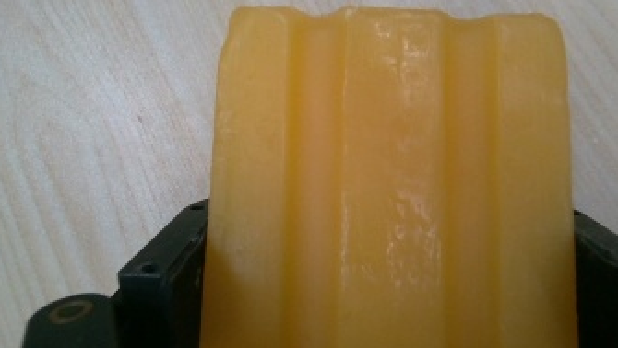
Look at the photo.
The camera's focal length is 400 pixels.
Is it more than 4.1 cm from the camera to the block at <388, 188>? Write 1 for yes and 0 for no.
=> 1
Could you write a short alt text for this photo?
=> A grooved yellow-orange block sits close to the camera above a pale wood-grain surface, with black gripper parts on either side.
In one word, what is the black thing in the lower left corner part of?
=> Gripper
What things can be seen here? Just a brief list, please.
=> Yellow-orange grooved block, black gripper parts, pale wood-grain surface
